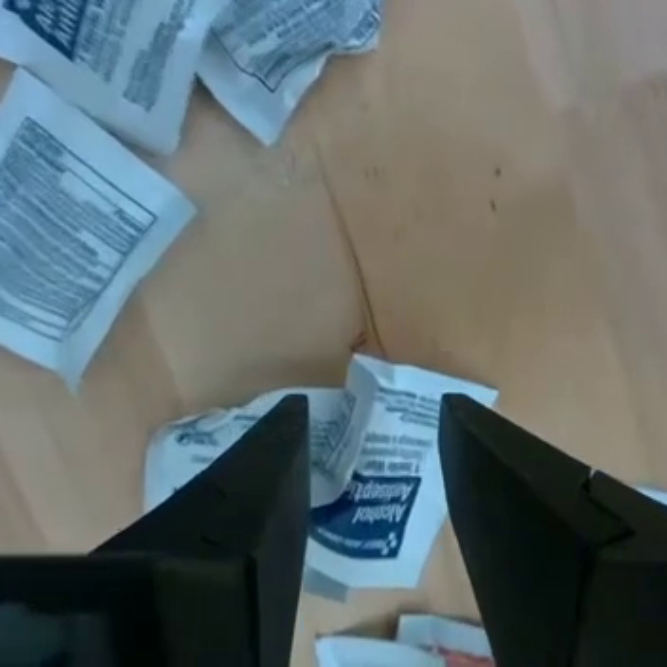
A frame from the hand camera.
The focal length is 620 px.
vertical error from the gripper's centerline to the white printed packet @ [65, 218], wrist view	1.3 inches up
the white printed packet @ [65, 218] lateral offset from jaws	2.5 inches to the left
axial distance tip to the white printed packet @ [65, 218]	1.1 inches
